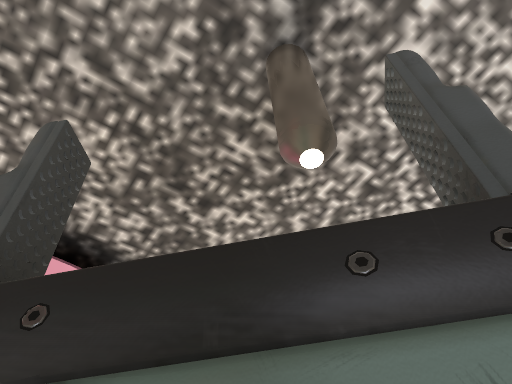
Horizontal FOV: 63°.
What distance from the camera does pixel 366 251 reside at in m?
0.06

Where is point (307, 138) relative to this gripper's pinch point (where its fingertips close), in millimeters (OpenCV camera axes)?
(27, 11, -15)

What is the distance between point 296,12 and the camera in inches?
7.05

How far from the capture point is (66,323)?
6.2cm

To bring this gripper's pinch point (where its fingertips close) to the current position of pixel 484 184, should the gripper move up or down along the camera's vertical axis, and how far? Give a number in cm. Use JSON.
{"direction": "down", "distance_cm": 2.7}

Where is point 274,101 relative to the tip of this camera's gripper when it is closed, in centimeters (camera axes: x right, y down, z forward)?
(1.7, -0.6, 1.0)

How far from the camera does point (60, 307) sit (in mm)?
65

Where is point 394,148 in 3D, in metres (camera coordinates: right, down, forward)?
(0.075, -0.024, 0.227)

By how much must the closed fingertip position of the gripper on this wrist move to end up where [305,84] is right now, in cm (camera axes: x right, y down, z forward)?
(2.9, -1.2, 0.7)

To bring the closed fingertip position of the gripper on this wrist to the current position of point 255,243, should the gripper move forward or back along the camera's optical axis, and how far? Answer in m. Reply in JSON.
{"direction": "back", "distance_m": 0.082}

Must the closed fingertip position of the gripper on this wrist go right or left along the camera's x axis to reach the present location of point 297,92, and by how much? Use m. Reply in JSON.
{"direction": "right", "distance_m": 0.025}

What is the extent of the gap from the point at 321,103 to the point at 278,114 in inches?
0.62

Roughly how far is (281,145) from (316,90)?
3.1cm

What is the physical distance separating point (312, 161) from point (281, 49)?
0.234ft

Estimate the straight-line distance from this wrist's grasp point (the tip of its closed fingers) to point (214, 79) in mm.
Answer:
54

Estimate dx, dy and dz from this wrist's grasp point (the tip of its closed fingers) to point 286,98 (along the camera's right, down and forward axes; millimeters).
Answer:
(21, -5, 2)

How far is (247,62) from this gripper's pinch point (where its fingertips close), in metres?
0.05

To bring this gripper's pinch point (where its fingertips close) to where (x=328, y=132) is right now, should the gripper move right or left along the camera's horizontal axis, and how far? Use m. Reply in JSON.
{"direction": "right", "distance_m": 0.034}

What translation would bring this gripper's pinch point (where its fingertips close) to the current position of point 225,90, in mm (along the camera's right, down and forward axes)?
(-4, -20, 51)

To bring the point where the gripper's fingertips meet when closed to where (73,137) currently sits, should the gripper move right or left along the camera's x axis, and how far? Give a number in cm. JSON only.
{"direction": "left", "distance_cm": 5.5}
